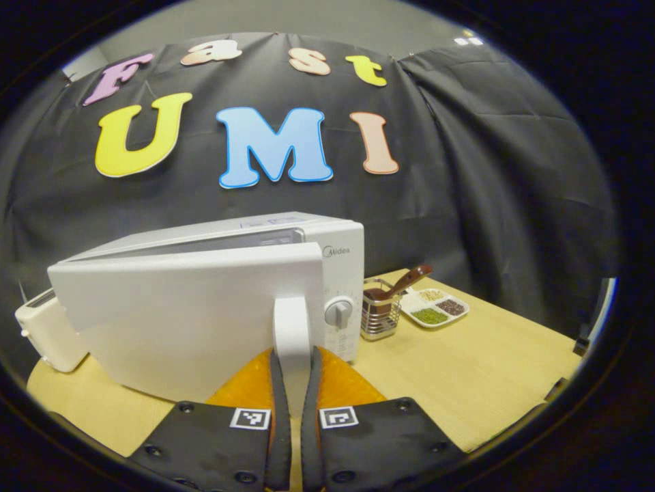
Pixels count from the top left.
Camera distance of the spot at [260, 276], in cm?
About 13.8cm.
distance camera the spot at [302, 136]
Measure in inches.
About 25.3in.
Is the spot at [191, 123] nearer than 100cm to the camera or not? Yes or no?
Yes.
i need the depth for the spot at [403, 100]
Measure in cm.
About 82.6cm.
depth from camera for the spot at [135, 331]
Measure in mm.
About 114mm.
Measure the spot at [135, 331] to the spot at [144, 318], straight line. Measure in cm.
About 2.4cm.
